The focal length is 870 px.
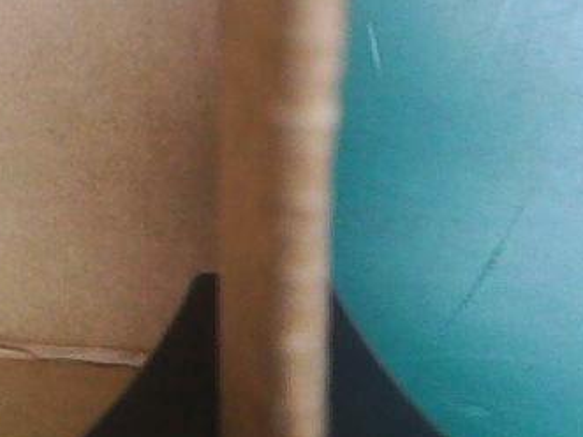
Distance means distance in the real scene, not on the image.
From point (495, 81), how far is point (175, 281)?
0.264 ft

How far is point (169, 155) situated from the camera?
181 mm

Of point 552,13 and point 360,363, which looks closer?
point 360,363

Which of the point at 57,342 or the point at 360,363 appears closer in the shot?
the point at 360,363

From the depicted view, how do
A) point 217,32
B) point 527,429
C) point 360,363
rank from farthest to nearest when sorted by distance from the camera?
point 527,429 → point 217,32 → point 360,363

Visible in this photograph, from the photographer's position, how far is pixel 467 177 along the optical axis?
19.0 cm

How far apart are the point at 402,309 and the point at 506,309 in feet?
0.074

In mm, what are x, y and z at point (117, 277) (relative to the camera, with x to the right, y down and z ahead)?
(-38, 13, 190)

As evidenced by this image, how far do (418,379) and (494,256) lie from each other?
0.034 meters

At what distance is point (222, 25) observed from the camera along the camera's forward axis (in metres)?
0.173

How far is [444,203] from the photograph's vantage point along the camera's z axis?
0.630 feet

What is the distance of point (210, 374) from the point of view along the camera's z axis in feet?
0.308

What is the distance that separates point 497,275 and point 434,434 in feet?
0.381

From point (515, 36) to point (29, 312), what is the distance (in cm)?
11.9

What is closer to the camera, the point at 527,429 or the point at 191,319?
the point at 191,319

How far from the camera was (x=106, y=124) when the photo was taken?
0.584ft

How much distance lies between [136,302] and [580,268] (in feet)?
0.316

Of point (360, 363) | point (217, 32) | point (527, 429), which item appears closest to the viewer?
point (360, 363)

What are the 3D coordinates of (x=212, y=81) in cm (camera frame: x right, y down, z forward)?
(-1.6, -2.8, 17.6)

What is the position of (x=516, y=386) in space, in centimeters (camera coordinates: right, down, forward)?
(5.0, 3.7, 20.6)

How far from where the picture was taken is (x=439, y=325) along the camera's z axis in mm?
202

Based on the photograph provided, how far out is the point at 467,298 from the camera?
0.199 meters

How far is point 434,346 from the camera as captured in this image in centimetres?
20.4
